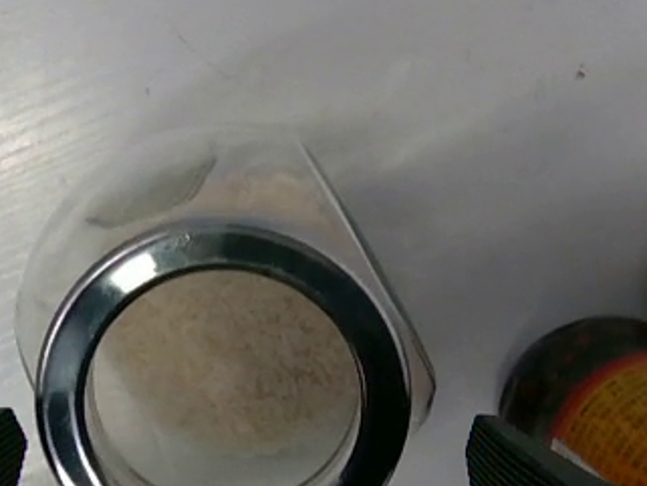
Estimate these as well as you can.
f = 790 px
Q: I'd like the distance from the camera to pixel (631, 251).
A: 246 millimetres
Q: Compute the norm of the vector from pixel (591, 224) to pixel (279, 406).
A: 108 millimetres
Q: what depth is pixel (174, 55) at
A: 228 millimetres
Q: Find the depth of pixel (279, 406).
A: 227 millimetres
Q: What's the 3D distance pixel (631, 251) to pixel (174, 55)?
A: 148 millimetres
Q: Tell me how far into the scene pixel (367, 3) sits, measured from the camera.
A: 232 millimetres
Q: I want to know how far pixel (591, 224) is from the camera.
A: 244 millimetres
